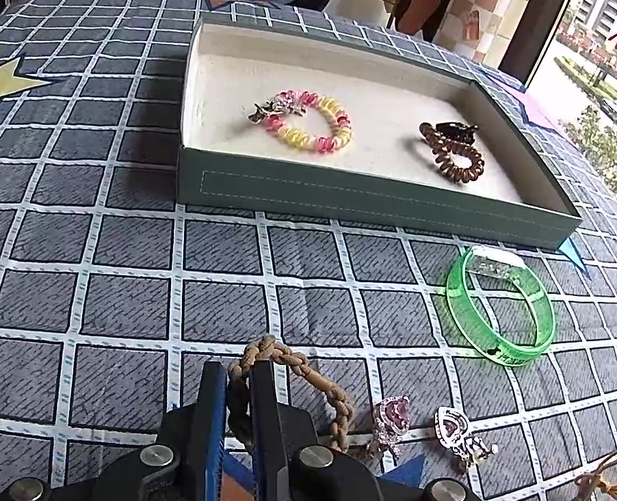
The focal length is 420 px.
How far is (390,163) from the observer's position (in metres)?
0.291

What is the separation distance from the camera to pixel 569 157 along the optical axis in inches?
18.21

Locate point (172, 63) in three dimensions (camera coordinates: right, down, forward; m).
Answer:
(-0.111, -0.161, 0.321)

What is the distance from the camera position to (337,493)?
0.067 meters

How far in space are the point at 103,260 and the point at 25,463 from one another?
9.8cm

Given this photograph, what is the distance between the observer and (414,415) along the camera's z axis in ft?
0.570

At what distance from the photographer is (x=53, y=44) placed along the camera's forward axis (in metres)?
0.312

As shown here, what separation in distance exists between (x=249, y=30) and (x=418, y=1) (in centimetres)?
109.0

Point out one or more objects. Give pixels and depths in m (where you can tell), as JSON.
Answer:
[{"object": "braided tan bracelet", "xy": [330, 393]}, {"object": "green bangle", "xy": [501, 307]}, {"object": "brown coil tie", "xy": [450, 154]}, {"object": "green tray", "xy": [371, 201], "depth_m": 0.233}, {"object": "amber bead cord", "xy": [604, 495]}, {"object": "pink-and-yellow coil tie", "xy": [306, 119]}]

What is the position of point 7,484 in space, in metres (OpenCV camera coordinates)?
(-0.102, 0.083, 0.103)

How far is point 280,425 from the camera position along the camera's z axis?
0.088 metres

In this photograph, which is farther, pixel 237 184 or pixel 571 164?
pixel 571 164

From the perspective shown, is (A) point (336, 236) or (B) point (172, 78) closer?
(A) point (336, 236)

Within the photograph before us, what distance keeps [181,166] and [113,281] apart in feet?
0.213

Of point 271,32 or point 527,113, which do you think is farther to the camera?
point 527,113

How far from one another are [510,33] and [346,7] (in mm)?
600

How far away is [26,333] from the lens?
143 millimetres

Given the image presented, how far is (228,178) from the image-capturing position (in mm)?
206
